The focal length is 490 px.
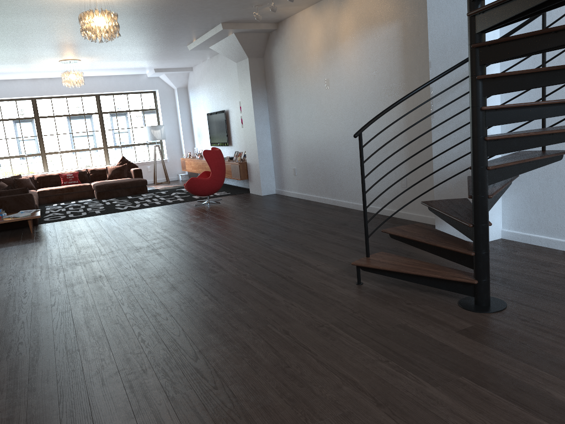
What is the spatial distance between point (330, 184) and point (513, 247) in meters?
3.48

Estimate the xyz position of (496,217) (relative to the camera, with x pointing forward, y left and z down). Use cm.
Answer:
(478, -209, 5)

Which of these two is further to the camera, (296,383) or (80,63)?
(80,63)

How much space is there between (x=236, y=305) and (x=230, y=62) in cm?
787

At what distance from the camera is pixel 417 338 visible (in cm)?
288

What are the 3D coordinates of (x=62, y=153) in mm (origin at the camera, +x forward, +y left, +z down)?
(13064, 5870, -1554)

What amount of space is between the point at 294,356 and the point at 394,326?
2.30ft

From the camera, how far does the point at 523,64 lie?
434cm

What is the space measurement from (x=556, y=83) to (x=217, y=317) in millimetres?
2601

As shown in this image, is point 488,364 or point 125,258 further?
point 125,258

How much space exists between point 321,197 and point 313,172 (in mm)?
457

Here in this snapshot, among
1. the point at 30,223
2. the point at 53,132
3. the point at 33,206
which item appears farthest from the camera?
the point at 53,132

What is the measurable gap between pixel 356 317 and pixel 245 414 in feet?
4.00

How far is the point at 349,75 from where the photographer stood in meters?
6.71

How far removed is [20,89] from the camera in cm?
1213

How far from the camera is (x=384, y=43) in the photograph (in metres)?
5.96

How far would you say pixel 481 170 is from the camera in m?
3.07

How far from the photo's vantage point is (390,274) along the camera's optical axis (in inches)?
146

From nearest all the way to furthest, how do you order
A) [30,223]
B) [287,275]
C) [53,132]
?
[287,275]
[30,223]
[53,132]

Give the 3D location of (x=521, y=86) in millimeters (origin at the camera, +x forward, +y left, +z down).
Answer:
(2867, -1402, -736)

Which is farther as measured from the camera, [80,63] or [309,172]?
[80,63]

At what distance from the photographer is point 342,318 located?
3.27m

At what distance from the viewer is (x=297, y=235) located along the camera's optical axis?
19.0 ft
